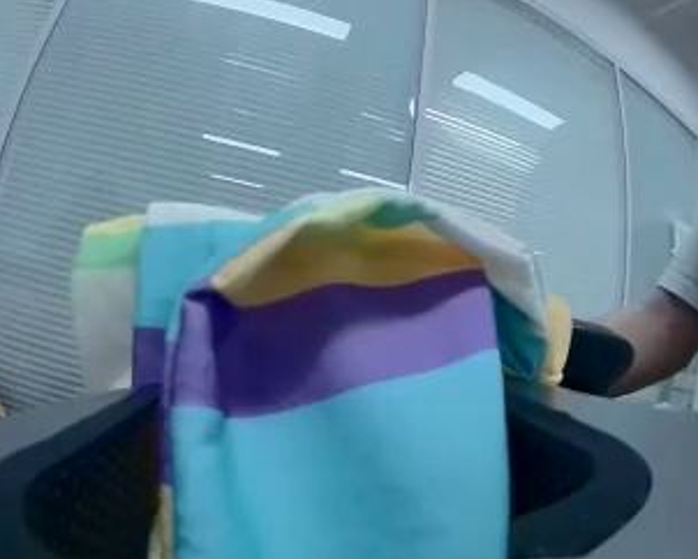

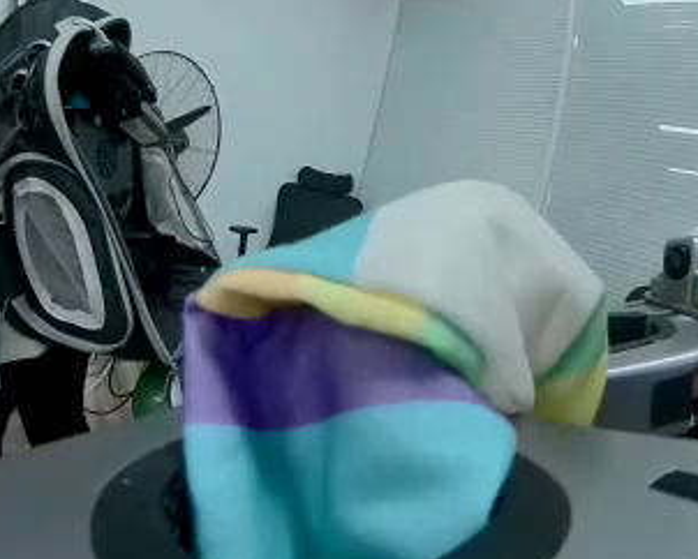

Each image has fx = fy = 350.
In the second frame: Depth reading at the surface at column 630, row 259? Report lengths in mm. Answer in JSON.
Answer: {"value_mm": 1044}
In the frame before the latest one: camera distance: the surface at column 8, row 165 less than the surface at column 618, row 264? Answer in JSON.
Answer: {"value": true}
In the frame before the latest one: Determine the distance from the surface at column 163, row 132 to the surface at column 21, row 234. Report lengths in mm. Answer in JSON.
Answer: {"value_mm": 428}
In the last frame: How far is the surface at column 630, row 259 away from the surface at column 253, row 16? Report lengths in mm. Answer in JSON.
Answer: {"value_mm": 2084}
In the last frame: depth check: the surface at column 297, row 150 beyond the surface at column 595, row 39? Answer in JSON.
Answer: {"value": true}
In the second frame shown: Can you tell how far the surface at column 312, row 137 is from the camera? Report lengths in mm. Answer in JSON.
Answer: {"value_mm": 2020}
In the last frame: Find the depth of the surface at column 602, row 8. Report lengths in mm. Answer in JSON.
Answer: {"value_mm": 973}
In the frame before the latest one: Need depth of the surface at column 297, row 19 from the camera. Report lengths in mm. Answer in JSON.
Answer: {"value_mm": 813}
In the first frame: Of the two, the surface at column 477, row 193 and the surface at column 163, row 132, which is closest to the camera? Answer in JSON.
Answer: {"value": "surface at column 163, row 132"}
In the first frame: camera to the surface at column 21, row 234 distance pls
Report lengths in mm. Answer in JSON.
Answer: {"value_mm": 619}
